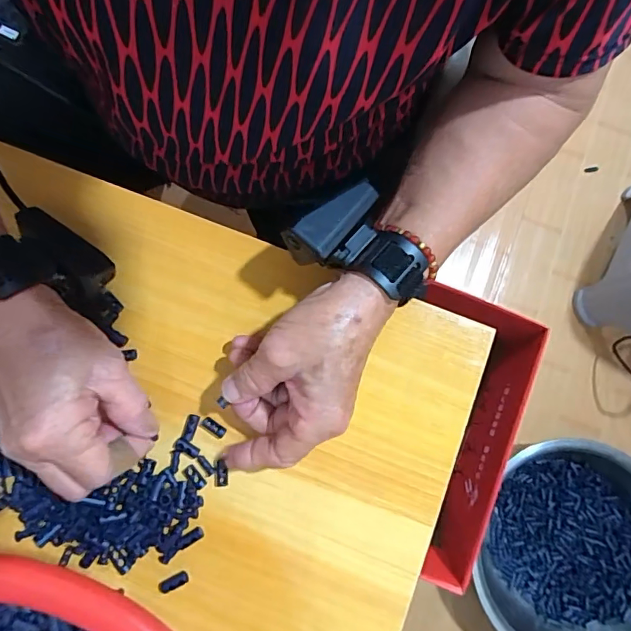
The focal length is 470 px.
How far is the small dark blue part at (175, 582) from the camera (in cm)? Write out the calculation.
Edges: (158, 590), (188, 574)
Real size: about 2.4 cm
Size in the image = sqrt((188 - 158)^2 + (590 - 574)^2) = 34 px
Distance from the camera = focal length * real size / size in the image = 470 * 2.4 / 34 = 33.2 cm
